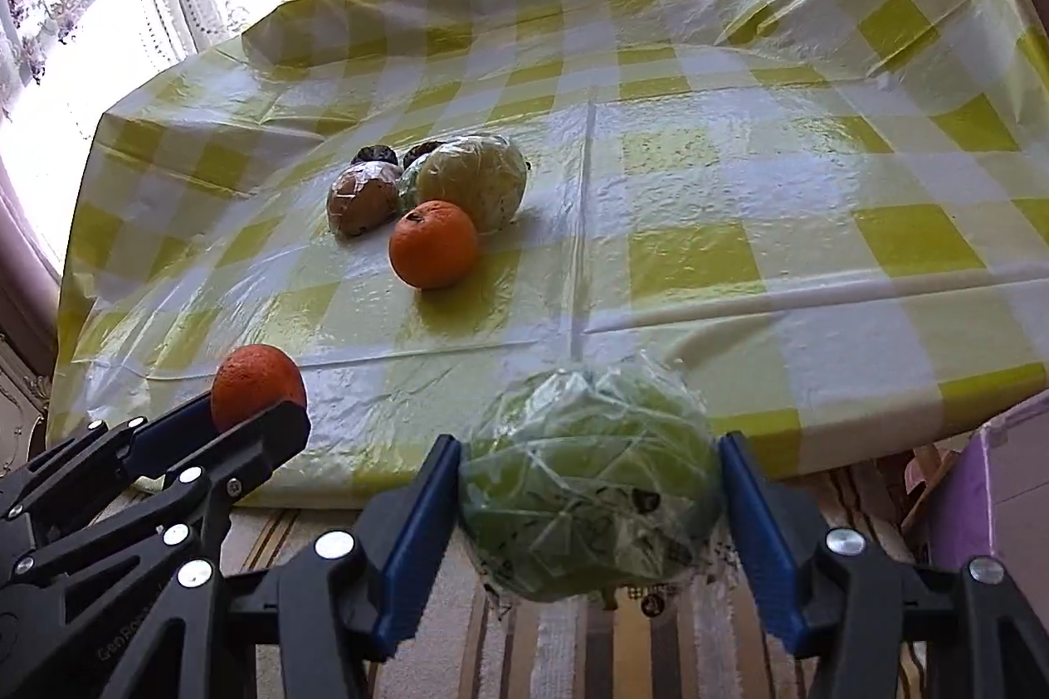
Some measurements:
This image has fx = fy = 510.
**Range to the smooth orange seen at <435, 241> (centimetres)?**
The camera is 22.8cm from the smooth orange seen at <435, 241>.

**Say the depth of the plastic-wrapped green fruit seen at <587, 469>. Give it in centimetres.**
8.9cm from the camera.

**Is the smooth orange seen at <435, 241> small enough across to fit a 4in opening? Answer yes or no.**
Yes

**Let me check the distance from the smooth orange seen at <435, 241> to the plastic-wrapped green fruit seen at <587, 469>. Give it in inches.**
It's about 6.6in.

